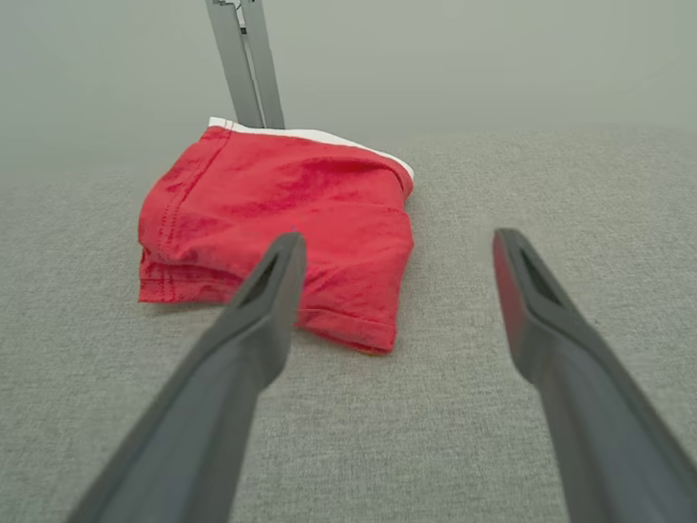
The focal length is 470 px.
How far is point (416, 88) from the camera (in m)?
0.739
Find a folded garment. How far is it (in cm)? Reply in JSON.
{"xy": [278, 189], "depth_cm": 29.8}
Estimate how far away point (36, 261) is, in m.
0.319
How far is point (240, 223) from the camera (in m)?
0.268
